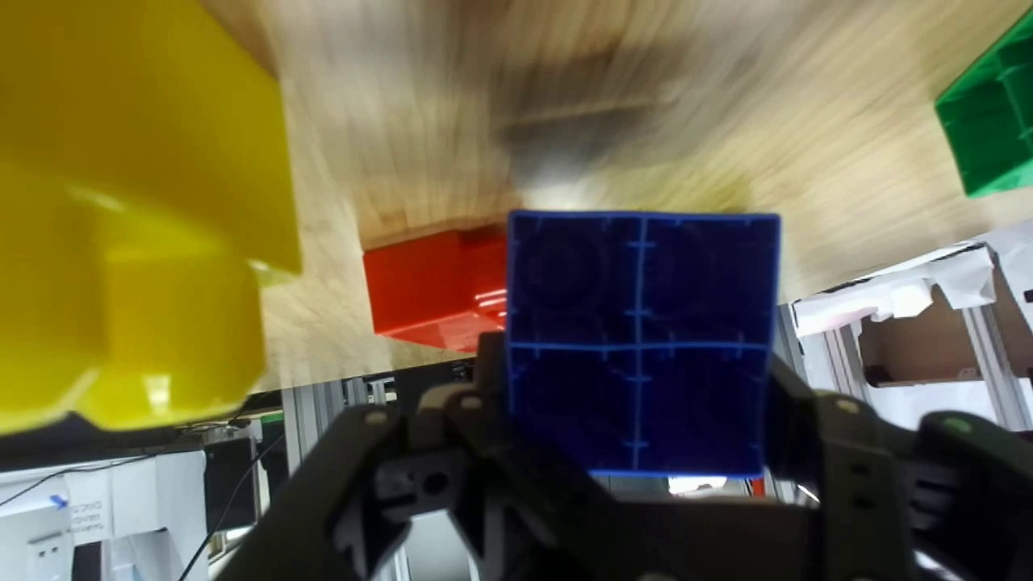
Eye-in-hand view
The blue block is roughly 2.3 inches across.
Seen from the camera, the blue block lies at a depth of 5.3 inches.
